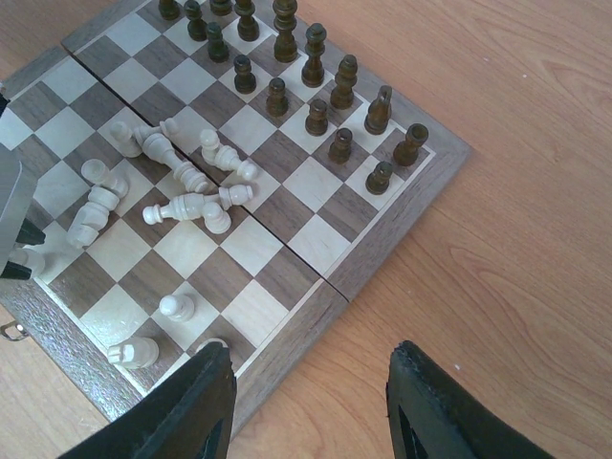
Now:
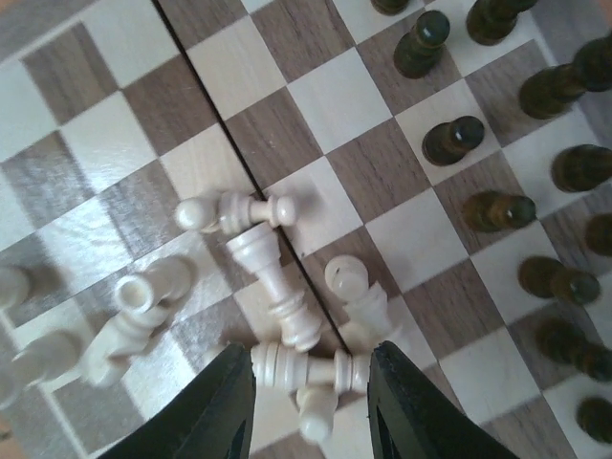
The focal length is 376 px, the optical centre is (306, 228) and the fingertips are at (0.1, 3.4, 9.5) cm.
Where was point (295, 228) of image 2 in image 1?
[180, 139]
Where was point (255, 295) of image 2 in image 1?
[168, 181]
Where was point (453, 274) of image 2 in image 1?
[273, 139]
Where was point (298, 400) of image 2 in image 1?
[206, 223]
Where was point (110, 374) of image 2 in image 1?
[87, 231]
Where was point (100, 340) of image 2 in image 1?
[78, 216]
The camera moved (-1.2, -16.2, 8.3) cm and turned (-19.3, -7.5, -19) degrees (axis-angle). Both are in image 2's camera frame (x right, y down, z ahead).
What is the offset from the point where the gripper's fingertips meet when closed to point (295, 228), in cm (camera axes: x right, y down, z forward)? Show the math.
Match in image 1: (180, 139)
Lens distortion: small
Without the rotation = (180, 139) rotated by (19.3, 7.5, 19) degrees = (279, -40)
Disparity in y = -40 - 228 = -268 px
Pixels from centre = -40 - 228 = -268 px
Depth = (focal length * move down - pixels from centre * move ahead) / disparity = (376 * (-16.2) - (-268) * 8.3) / (-268) = (-6091.2 - (-2224.4)) / (-268) = -3866.8 / (-268) = 14.4 cm
Right of the camera = (x - centre x) * depth / focal length = (295 - 306) * 14.4 / 376 = -0.4 cm
Down from the camera = (y - centre y) * depth / focal length = (228 - 228) * 14.4 / 376 = 0.0 cm
Offset = (right, down, depth) - fingertips = (-0.4, 0.0, 14.4) - (0.1, 3.4, 9.5) = (-0.5, -3.4, 4.9) cm
Between the fingers? no
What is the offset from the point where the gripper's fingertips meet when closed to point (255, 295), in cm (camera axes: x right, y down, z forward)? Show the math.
Match in image 1: (168, 181)
Lens distortion: small
Without the rotation = (168, 181) rotated by (19.3, 7.5, 19) degrees = (254, 8)
Disparity in y = 8 - 295 = -287 px
Pixels from centre = 8 - 228 = -220 px
Depth = (focal length * move down - pixels from centre * move ahead) / disparity = (376 * (-16.2) - (-220) * 8.3) / (-287) = (-6091.2 - (-1826)) / (-287) = -4265.2 / (-287) = 14.9 cm
Right of the camera = (x - centre x) * depth / focal length = (255 - 306) * 14.9 / 376 = -2.0 cm
Down from the camera = (y - centre y) * depth / focal length = (295 - 228) * 14.9 / 376 = 2.7 cm
Offset = (right, down, depth) - fingertips = (-2.0, 2.7, 14.9) - (0.1, 3.4, 9.5) = (-2.1, -0.7, 5.4) cm
Between the fingers? no
